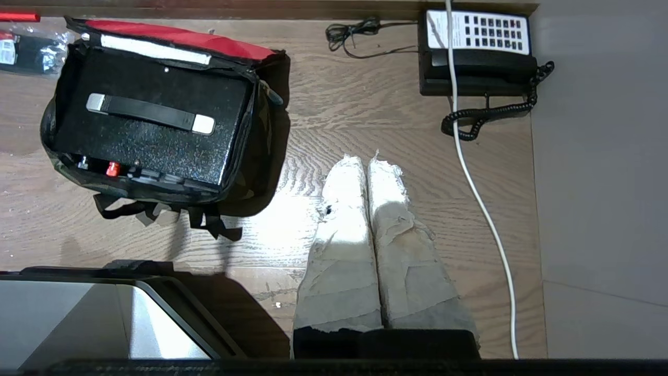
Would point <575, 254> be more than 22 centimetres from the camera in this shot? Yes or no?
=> yes
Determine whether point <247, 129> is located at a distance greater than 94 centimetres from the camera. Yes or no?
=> no
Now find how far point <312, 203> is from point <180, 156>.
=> About 25 centimetres apart.
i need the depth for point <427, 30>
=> Roughly 63 centimetres from the viewpoint.
